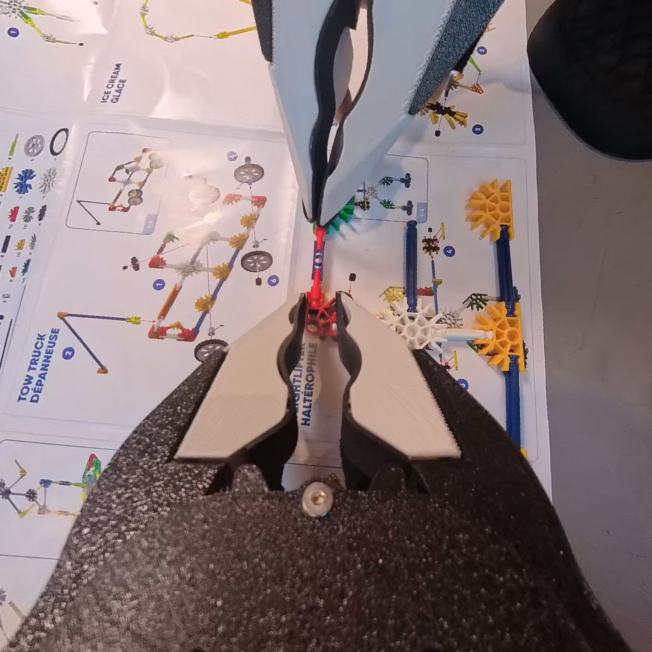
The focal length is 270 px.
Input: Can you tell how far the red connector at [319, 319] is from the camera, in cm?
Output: 15.0 centimetres
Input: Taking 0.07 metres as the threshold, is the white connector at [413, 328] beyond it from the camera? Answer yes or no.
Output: Yes
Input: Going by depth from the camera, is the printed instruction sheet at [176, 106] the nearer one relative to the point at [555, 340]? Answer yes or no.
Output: No
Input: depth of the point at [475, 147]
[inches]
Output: 6.8 inches
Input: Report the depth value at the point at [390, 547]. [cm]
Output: 4.6 centimetres
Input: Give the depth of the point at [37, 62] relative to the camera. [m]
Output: 0.182 metres
